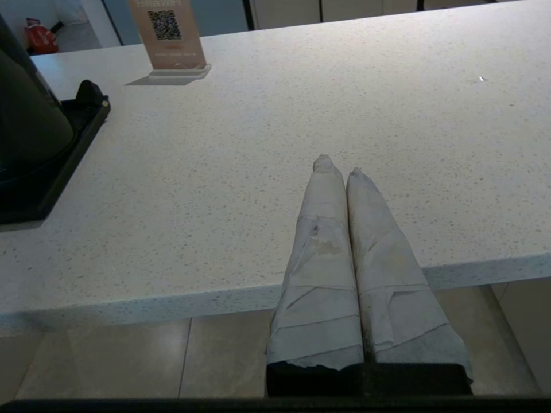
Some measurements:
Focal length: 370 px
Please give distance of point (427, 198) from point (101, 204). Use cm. I'd say 35 cm.
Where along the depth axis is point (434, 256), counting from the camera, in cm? It's roughly 32 cm from the lens.
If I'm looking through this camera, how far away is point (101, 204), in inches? 17 in from the camera.
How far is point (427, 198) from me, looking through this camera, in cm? Looks like 36 cm.
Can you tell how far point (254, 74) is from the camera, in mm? About 589 mm from the camera.
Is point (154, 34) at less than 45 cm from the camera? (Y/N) N
